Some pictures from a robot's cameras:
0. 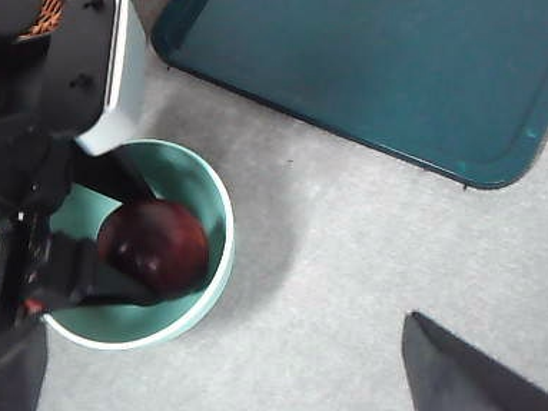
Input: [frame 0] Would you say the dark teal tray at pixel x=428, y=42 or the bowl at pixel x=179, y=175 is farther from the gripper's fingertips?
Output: The dark teal tray
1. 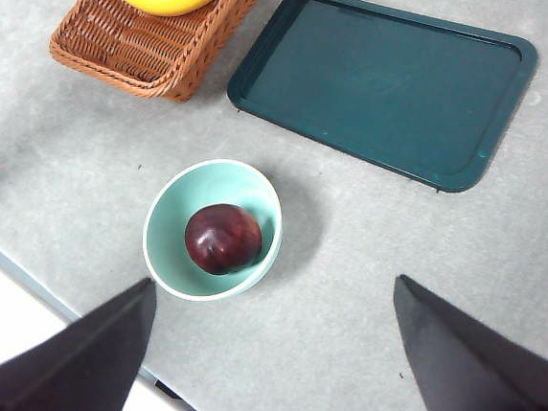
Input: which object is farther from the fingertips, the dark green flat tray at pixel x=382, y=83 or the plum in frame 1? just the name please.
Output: The dark green flat tray
